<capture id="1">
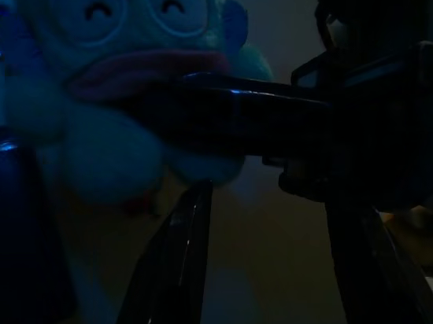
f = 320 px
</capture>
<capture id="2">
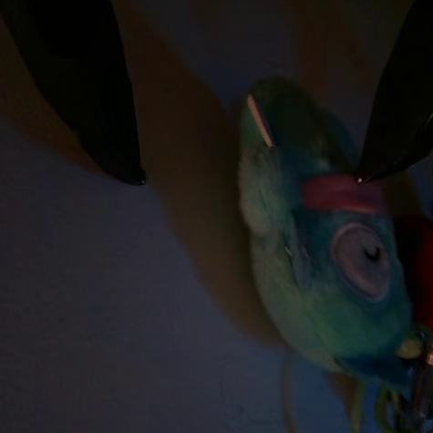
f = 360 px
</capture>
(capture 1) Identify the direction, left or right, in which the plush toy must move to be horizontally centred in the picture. Right
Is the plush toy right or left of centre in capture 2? Right
